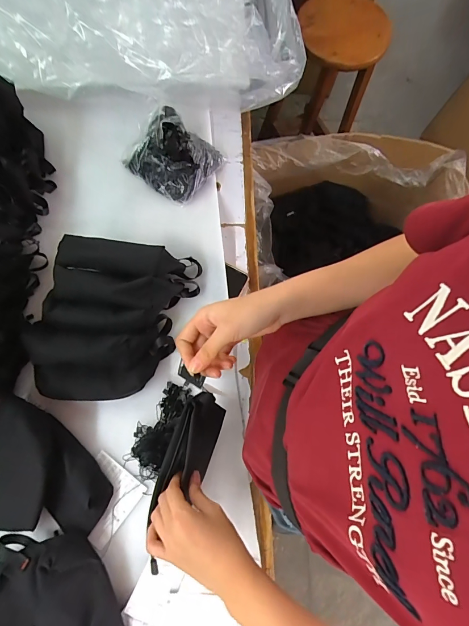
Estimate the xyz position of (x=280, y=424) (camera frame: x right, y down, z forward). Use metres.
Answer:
(0.049, 0.119, 0.338)

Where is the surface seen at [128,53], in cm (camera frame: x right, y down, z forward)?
(-15.7, -38.4, 46.7)

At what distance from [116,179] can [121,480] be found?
20.13 inches

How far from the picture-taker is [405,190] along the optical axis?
3.196 feet

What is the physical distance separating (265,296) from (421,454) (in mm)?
200

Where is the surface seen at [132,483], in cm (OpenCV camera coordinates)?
(-15.3, 25.4, 47.2)

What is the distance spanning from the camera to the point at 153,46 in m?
0.498

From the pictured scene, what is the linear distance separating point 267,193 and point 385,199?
459 millimetres

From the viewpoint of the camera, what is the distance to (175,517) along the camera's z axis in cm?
34.5

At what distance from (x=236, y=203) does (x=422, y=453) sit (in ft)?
1.701

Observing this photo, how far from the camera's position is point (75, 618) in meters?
0.403

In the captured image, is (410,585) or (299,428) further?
(299,428)

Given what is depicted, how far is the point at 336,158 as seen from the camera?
2.780 feet

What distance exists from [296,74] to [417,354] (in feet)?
1.965

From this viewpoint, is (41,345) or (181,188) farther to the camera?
(181,188)

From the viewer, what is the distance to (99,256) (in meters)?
0.463

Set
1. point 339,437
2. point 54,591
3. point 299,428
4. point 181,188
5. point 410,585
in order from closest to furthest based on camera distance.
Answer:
point 410,585 < point 339,437 < point 299,428 < point 54,591 < point 181,188

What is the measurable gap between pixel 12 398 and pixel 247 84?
1.998ft

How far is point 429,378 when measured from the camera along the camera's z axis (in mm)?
178

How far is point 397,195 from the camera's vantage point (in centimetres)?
99.5

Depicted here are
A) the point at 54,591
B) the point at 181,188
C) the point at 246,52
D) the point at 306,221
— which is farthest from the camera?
the point at 306,221

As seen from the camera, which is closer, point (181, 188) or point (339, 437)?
point (339, 437)

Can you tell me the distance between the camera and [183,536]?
33.3cm
